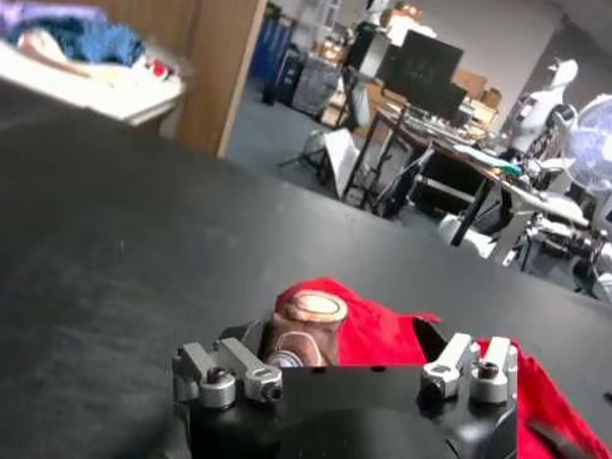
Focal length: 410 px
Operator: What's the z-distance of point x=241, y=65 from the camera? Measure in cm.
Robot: I'd say 94.0cm.
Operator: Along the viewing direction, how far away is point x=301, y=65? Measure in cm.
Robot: It's roughly 622.1cm from the lens.
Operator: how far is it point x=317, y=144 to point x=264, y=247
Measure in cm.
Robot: My estimate is 354.7cm.
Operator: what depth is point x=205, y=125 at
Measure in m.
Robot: I'd estimate 1.078m.
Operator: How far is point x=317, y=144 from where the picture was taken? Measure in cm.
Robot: I'd say 386.7cm.
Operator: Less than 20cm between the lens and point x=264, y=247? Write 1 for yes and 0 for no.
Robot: 0
